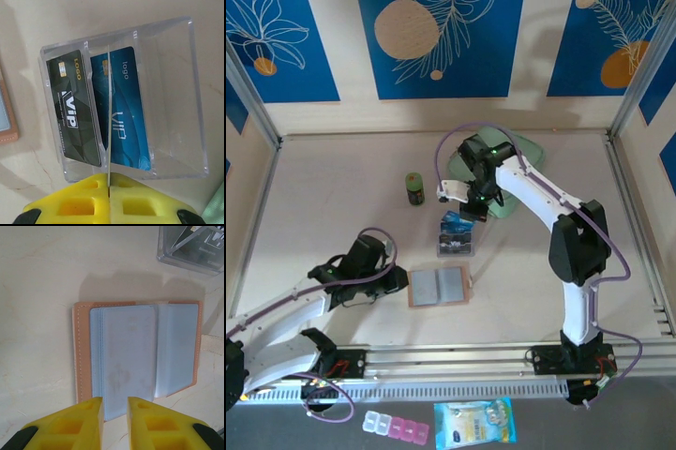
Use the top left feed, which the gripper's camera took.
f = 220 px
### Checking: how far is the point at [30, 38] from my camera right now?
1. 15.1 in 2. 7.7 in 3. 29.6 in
2

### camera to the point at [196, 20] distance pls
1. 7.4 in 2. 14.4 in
1

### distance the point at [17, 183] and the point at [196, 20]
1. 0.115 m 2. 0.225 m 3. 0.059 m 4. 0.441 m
2

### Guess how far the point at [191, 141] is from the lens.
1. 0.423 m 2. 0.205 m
2

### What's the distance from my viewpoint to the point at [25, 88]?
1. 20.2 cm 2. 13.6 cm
1

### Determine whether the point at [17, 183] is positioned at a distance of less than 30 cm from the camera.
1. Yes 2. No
1

